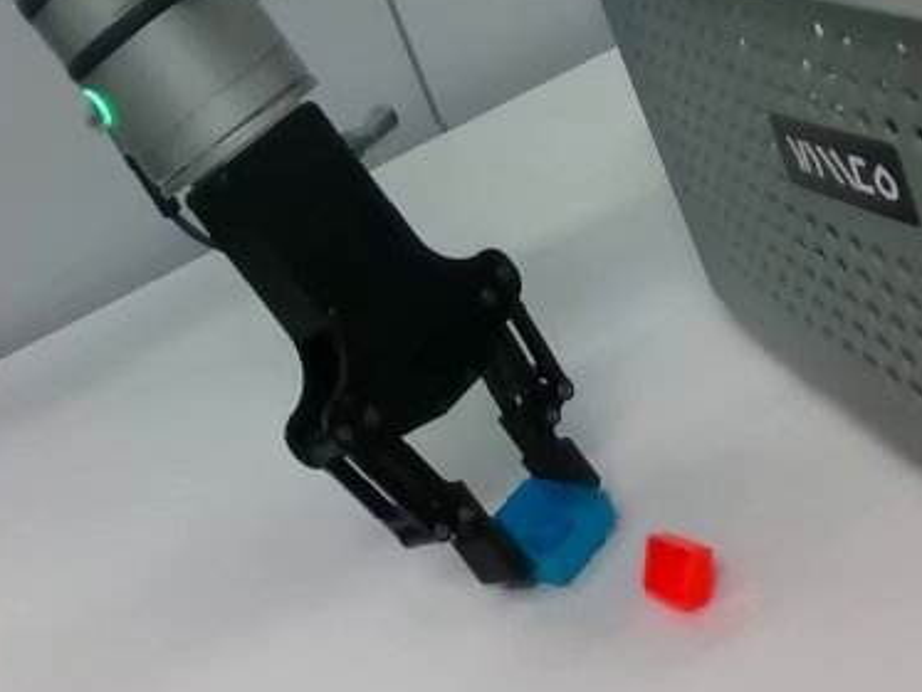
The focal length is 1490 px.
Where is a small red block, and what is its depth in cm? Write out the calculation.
Location: (676, 582)
Edge pixels: (675, 606), (682, 539)
Apparent size = sqrt((682 - 675)^2 + (606 - 539)^2) = 67 px
Physical size: about 1.9 cm
Depth = focal length * physical size / apparent size = 1490 * 1.9 / 67 = 42.3 cm
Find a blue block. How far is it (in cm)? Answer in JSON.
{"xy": [562, 522], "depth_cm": 45.6}
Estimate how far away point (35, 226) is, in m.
0.803
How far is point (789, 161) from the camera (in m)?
0.407
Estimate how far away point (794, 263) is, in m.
0.438
